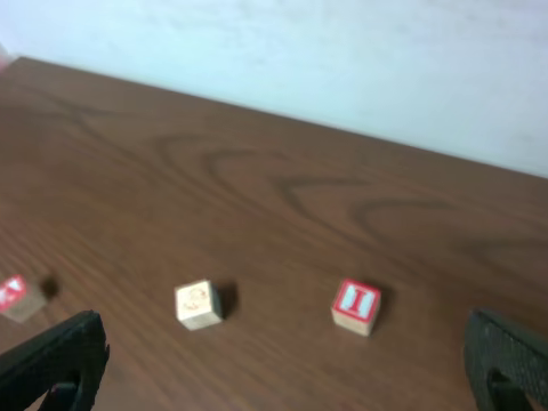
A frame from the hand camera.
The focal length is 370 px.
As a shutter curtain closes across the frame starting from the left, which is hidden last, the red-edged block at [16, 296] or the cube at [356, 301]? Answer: The cube.
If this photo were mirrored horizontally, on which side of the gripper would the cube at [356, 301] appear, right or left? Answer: Left.
